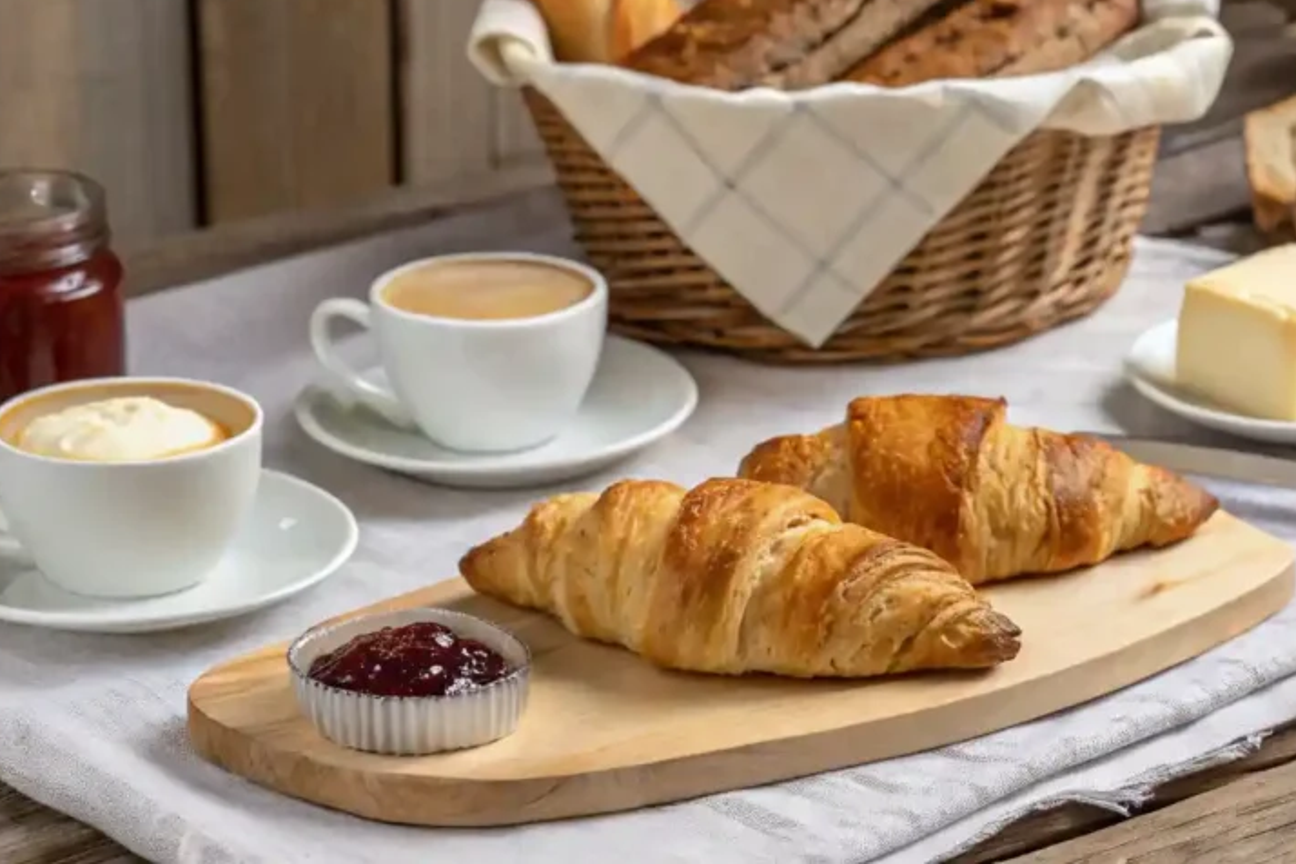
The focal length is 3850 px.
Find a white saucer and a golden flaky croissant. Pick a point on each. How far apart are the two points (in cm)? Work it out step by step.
White saucer: pixel (236, 585), depth ≈ 130.1 cm
Golden flaky croissant: pixel (739, 583), depth ≈ 122.2 cm
Difference in the image plane ≈ 16.8 cm
Depth difference = 130.1 - 122.2 = 7.9 cm
Total distance = √(difference in the image plane² + depth difference²) = √(16.8² + 7.9²) = 18.6 cm
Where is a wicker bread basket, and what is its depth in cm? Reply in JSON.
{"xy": [959, 264], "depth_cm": 151.7}
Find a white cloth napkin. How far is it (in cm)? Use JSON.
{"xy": [837, 142], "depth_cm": 147.0}
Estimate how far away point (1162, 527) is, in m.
1.306
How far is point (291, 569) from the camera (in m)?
1.312
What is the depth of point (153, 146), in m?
1.928
